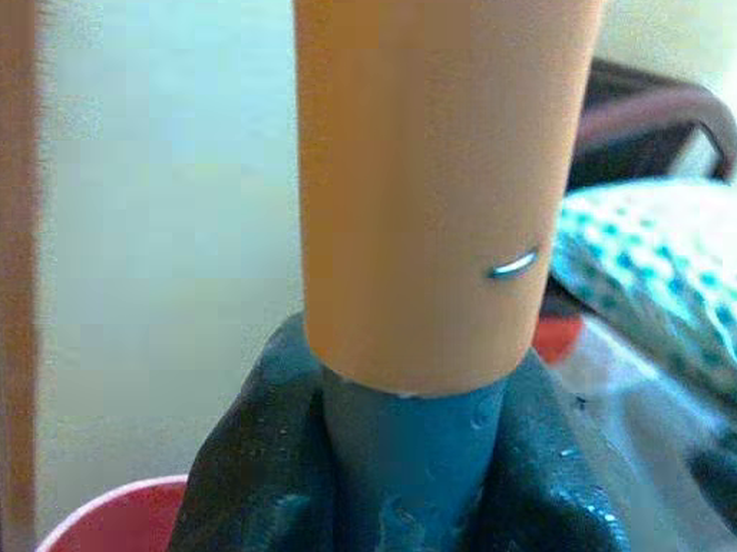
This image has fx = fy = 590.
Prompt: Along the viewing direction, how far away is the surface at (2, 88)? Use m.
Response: 0.396 metres

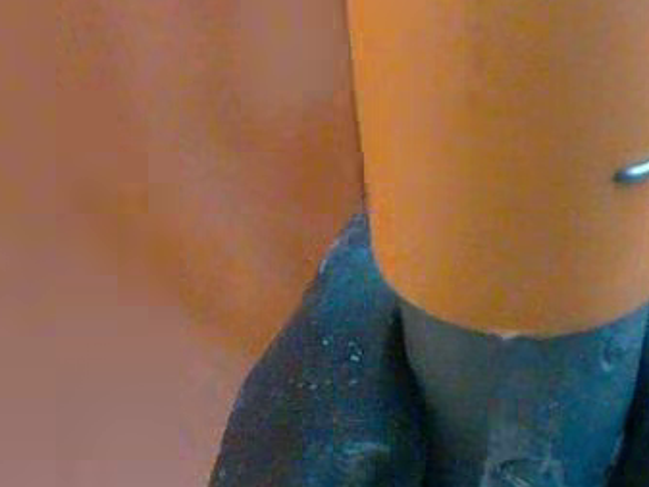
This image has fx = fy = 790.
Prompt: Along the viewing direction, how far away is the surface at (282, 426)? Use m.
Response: 0.065 metres

